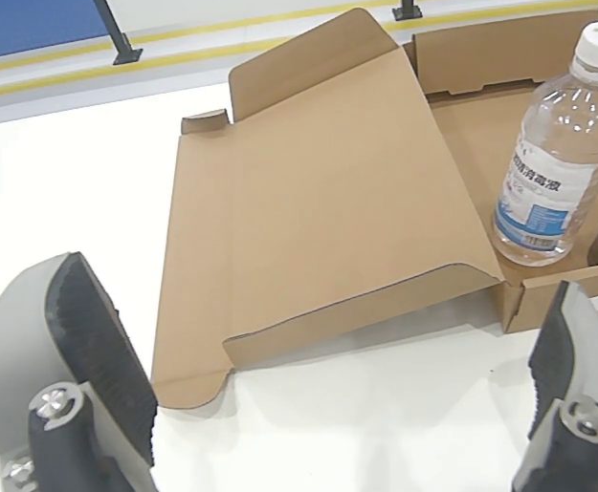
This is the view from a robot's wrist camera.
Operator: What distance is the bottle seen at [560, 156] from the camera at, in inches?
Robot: 11.1 inches
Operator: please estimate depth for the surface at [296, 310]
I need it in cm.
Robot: 34.6 centimeters
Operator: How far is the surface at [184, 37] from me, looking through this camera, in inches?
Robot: 96.3 inches
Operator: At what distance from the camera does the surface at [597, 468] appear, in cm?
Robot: 7.0 centimeters
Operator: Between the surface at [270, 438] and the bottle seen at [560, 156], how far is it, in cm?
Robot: 27.0 centimeters
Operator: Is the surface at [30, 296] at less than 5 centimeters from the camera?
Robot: no
